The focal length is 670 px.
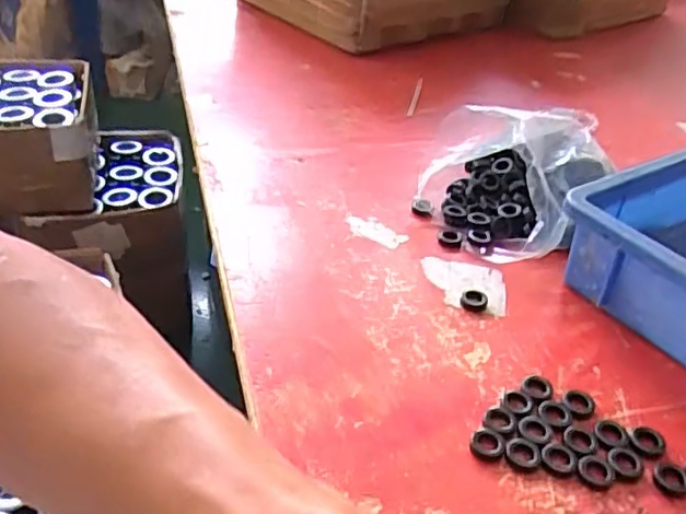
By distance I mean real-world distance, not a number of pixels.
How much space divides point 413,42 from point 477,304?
0.571 meters

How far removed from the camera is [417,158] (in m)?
0.679

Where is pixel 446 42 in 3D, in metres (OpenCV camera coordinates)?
(0.149, -0.308, 0.969)

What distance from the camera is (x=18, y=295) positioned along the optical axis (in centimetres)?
23.7

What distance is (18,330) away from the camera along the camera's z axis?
0.745ft

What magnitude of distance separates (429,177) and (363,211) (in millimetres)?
68

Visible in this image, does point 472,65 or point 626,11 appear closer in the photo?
point 472,65

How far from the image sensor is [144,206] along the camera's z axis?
1.406 metres

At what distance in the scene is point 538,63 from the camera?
36.89 inches

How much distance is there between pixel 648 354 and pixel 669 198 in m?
0.158

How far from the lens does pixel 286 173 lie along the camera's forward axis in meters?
0.654

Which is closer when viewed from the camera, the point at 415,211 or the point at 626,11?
the point at 415,211

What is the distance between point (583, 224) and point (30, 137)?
3.654 feet

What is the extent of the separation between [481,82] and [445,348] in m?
0.535

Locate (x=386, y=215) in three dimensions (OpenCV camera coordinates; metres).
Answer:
(0.040, -0.037, 0.609)

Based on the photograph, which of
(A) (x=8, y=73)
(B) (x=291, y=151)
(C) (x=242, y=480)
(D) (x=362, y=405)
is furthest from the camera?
(A) (x=8, y=73)

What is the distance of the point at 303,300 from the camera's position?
1.647ft

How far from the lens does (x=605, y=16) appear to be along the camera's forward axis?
3.439 ft

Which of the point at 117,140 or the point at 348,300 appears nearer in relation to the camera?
the point at 348,300

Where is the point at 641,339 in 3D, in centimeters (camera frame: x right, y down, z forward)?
(21.6, 6.0, 49.0)

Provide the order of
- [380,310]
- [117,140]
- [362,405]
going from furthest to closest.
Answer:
[117,140] > [380,310] > [362,405]

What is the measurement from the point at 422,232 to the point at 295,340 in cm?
17.9

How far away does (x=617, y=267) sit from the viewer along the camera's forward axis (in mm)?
479
